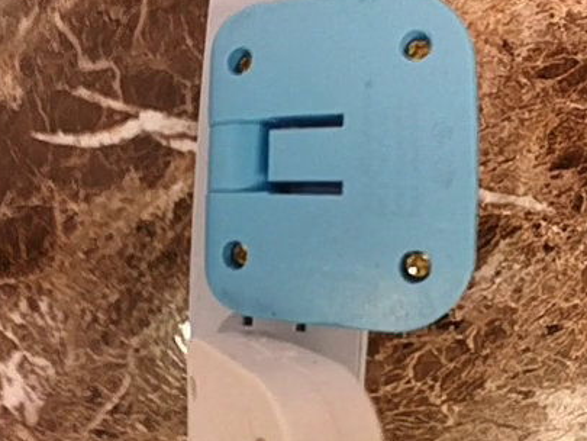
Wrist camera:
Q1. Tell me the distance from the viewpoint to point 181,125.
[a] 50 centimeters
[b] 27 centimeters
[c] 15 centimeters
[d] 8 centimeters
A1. [c]

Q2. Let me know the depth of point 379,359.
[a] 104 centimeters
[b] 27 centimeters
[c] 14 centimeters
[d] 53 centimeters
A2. [c]

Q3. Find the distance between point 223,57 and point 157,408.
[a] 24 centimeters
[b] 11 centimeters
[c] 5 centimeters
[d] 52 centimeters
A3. [b]

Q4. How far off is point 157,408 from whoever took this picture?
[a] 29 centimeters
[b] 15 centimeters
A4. [b]

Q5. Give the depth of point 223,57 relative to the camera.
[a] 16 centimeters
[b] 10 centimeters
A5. [b]

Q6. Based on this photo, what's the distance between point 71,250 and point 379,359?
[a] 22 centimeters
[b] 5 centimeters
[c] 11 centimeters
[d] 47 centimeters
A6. [c]

